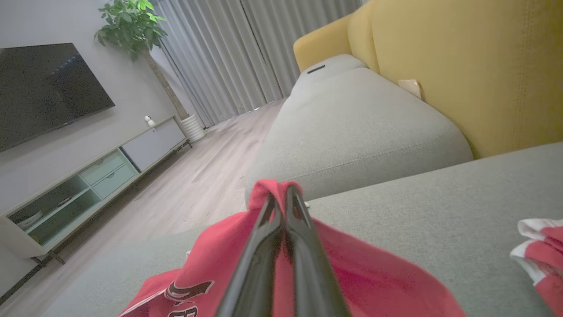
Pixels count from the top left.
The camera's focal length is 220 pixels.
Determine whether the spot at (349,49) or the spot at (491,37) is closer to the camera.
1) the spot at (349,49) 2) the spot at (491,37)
2)
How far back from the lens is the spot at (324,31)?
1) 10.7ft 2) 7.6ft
2)
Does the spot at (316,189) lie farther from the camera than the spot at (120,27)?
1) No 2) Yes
1)
